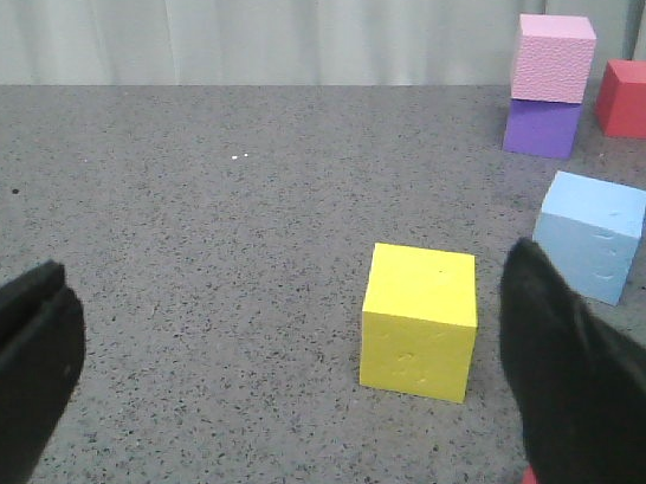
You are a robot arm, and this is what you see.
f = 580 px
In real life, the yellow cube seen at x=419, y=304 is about 83 millimetres long.
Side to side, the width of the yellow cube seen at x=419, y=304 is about 59 millimetres.
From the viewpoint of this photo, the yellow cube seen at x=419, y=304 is 315 millimetres away.
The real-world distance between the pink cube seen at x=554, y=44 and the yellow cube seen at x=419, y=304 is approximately 302 millimetres.
